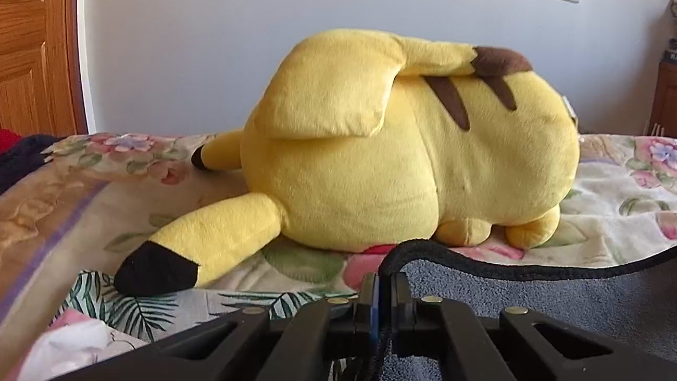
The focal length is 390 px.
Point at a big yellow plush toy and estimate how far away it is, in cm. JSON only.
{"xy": [374, 138], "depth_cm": 35.5}
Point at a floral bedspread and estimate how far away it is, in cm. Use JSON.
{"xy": [643, 196], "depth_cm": 55.7}
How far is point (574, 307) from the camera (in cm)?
21.0
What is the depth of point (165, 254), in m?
0.277
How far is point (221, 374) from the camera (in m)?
0.063
